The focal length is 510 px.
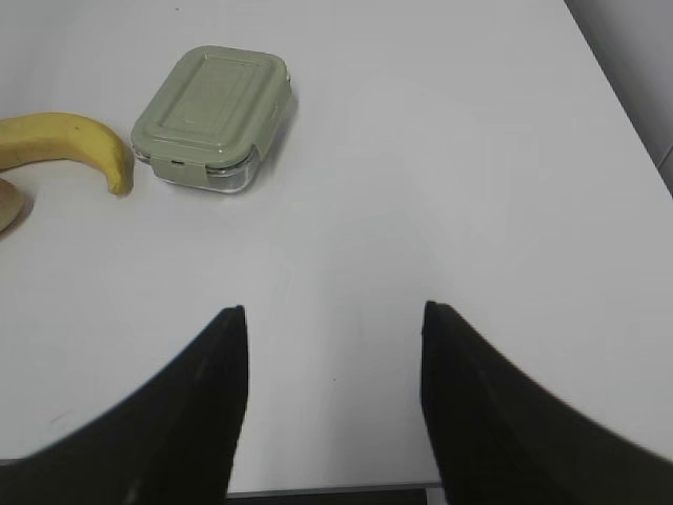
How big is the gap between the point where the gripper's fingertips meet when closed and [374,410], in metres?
0.23

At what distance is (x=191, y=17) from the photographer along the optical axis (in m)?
0.60

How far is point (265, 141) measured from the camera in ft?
1.38

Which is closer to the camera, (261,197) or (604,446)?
(604,446)

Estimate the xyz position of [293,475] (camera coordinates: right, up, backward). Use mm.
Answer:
(-27, -145, -311)

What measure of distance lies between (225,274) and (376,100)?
9.24 inches

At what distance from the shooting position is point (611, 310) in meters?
0.37

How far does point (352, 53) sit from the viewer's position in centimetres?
55.6

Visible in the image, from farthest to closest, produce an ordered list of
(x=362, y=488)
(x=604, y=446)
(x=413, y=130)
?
(x=413, y=130) → (x=362, y=488) → (x=604, y=446)

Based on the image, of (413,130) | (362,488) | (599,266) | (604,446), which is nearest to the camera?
(604,446)

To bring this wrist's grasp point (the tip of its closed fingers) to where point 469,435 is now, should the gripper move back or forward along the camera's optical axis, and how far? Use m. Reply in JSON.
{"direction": "back", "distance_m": 0.034}

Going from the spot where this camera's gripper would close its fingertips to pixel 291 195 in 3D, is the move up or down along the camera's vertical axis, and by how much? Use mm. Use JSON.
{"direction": "up", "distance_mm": 58}

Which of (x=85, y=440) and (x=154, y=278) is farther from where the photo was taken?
(x=154, y=278)

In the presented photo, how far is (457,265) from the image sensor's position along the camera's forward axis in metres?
0.40

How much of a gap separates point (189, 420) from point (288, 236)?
13.34 inches

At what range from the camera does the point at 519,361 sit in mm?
349

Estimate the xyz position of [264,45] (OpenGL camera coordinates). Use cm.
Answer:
(-8.2, 20.5, -56.8)

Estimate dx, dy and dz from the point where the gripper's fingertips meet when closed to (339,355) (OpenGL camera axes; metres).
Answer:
(0.001, -0.058, -0.233)

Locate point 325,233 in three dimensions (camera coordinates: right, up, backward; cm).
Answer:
(-1.1, 0.0, -41.6)

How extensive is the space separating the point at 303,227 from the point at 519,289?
0.568 feet

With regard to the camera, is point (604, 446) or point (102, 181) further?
point (102, 181)

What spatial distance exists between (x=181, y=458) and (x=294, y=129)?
43.6 centimetres

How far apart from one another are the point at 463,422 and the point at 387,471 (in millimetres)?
246

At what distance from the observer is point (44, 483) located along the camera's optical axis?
5.9 cm

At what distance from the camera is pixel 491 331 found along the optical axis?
363 mm

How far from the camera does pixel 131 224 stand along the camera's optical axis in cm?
42.6

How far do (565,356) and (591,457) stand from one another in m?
0.32
